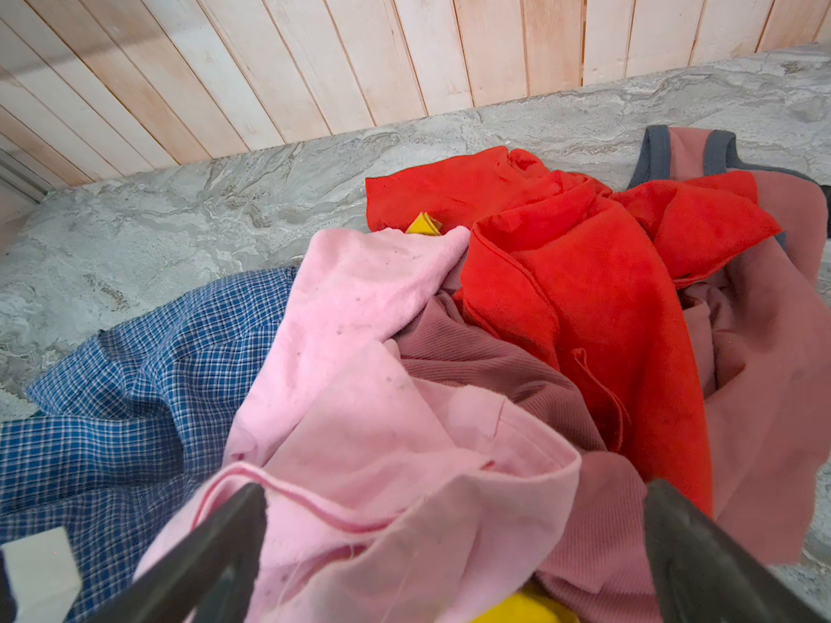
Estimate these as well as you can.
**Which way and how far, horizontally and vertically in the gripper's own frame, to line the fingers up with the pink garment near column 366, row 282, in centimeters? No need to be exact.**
left: 6, then down: 3

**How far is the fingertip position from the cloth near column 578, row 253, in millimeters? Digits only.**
169

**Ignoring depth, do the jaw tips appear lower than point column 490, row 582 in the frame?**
no

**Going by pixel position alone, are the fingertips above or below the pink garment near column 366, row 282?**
below

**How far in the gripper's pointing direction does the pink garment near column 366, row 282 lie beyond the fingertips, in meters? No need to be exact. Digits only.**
0.17

